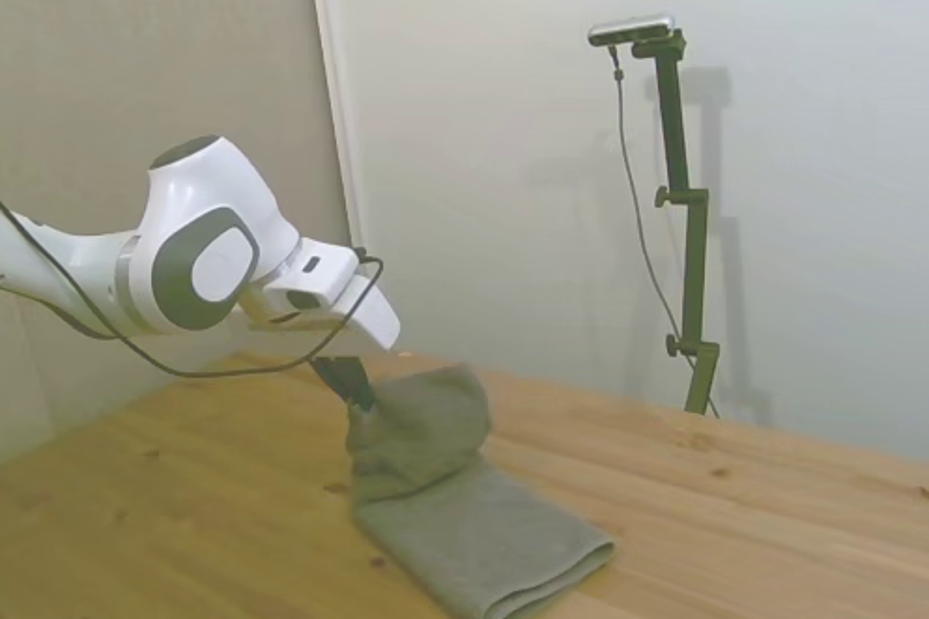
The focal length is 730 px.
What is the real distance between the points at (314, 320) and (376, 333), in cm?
7.0
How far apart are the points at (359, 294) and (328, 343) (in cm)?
7.9
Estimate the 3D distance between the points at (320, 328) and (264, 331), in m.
0.082
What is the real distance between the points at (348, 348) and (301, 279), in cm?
9.6
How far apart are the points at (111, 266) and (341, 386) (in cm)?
29.1
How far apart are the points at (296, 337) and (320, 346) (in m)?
0.028
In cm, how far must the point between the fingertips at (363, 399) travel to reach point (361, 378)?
3.4
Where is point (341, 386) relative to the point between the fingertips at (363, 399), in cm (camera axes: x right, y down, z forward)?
-2.3, -1.9, -2.2
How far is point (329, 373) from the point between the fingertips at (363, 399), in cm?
5.8
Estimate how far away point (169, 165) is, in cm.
62.5
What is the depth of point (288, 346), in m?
0.773
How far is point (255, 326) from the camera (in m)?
0.779
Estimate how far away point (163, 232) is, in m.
0.596
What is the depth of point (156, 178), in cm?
62.9
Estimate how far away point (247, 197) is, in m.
0.653
